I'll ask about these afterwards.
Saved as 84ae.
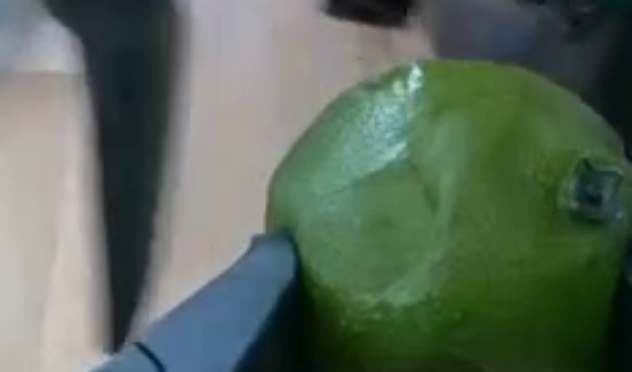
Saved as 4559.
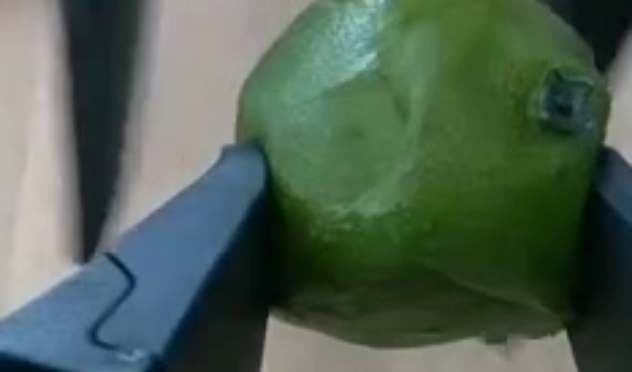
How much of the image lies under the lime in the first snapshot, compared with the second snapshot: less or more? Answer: less
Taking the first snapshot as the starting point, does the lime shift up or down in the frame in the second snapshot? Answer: up
